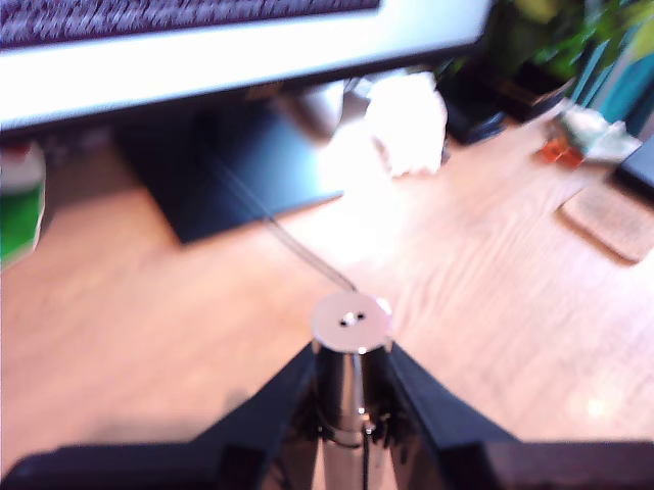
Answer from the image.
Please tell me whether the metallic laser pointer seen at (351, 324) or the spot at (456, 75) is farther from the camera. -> The spot at (456, 75)
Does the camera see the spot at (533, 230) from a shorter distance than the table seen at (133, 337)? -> No
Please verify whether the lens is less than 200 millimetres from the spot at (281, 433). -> Yes
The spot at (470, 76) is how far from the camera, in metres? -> Approximately 0.654 metres
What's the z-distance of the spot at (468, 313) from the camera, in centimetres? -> Approximately 41.5 centimetres
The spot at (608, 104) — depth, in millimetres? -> Approximately 1818 millimetres
